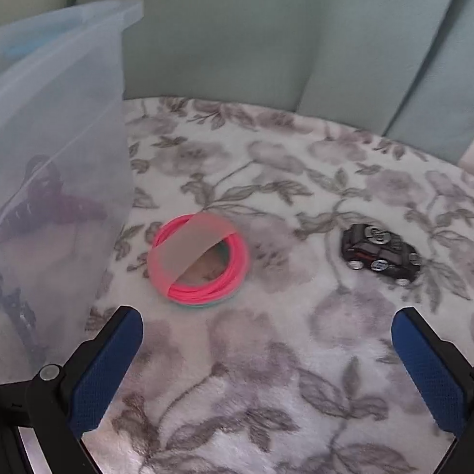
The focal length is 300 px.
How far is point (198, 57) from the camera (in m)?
0.276
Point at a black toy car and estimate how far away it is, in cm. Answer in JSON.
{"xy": [380, 252], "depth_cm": 20.9}
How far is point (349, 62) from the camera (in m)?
0.248
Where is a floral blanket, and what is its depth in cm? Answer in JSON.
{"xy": [267, 375], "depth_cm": 16.6}
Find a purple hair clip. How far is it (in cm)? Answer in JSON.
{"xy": [46, 206], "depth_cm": 10.6}
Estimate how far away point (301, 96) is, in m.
0.303
